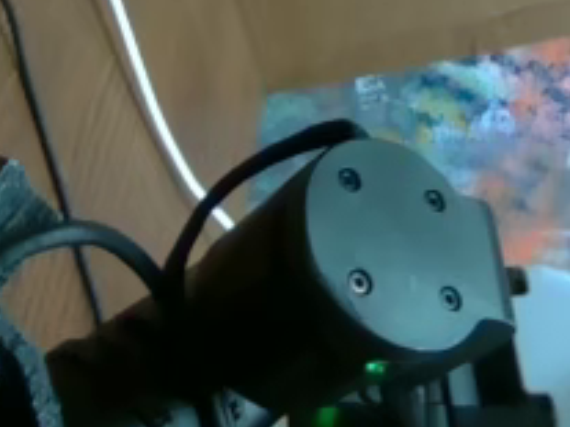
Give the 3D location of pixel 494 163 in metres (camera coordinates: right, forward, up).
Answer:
(0.243, 1.048, 0.060)

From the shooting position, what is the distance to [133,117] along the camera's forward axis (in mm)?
570

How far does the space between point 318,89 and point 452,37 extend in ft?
0.52

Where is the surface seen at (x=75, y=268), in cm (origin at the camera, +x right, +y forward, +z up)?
(-10.6, 45.5, -2.7)

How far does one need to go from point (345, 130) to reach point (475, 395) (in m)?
0.11

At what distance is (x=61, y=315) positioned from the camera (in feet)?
1.43

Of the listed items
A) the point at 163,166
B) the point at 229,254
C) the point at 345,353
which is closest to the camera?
the point at 345,353

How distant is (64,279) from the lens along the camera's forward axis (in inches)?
17.44

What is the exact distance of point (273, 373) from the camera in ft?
0.75

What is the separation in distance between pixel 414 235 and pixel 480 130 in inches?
32.67

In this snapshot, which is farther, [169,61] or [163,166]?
[169,61]

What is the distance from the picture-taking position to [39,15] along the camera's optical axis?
459 millimetres

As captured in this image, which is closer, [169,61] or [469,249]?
[469,249]

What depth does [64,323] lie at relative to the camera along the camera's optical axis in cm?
43.7

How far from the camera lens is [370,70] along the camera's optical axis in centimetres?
96.0

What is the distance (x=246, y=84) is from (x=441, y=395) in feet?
2.10

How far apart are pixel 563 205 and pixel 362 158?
91.3 cm

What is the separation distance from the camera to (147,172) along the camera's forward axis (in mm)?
583

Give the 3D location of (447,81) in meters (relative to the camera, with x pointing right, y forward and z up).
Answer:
(0.179, 0.986, 0.148)

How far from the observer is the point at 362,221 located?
21.5 cm

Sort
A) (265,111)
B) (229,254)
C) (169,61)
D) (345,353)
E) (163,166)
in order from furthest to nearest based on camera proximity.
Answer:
(265,111), (169,61), (163,166), (229,254), (345,353)

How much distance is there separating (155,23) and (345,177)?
0.46 metres

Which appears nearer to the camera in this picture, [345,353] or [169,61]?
[345,353]
